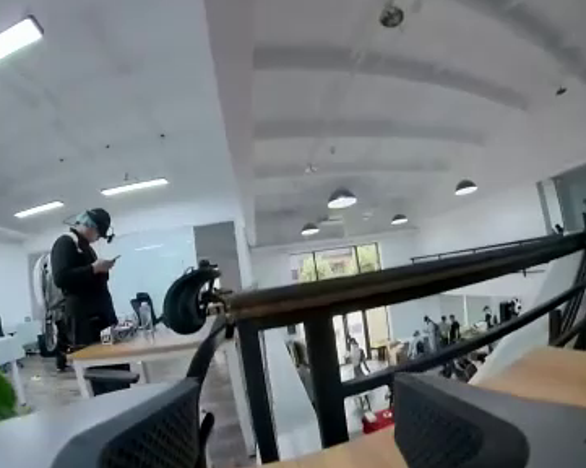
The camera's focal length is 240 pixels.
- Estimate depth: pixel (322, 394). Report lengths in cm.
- The camera is 44.7 centimeters from pixel (322, 394).
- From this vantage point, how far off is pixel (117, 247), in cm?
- Approximately 474.9 centimeters.
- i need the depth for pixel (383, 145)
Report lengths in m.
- That's 5.327 meters.
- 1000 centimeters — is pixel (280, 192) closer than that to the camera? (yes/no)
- Yes.
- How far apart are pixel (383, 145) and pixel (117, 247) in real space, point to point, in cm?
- Straight line: 633.0 centimeters.
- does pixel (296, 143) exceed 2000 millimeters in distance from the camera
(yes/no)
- Yes.
